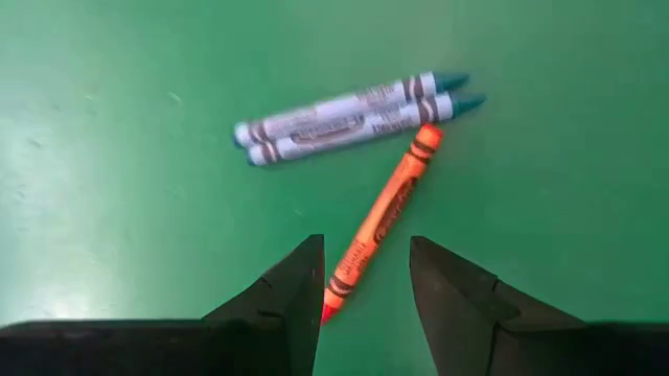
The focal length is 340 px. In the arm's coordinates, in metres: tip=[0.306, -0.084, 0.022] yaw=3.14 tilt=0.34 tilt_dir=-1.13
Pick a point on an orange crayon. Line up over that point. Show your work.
Orange crayon: at (381, 221)
Where the gripper would land: (372, 239)
Offset right in the picture ≈ 0.003 m
Offset up in the picture ≈ 0.007 m
Picture right, in the arm's axes = (cos(yaw), sin(yaw)) = (cos(3.14), sin(3.14)) = (-1.000, 0.002)
Picture up, in the arm's axes = (-sin(yaw), cos(yaw)) = (-0.002, -1.000)
Move = offset right × picture right + offset up × picture up = 0.003 × (-1.000, 0.002) + 0.007 × (-0.002, -1.000) = (-0.003, -0.007) m
Target = tip + move = (0.306, -0.084) + (-0.003, -0.007) = (0.303, -0.091) m
Distance to move = √((-0.003)² + (-0.007)²) = 0.008 m
Lined up before the move (within 0.02 m)? 0.008 < 0.02, so yes
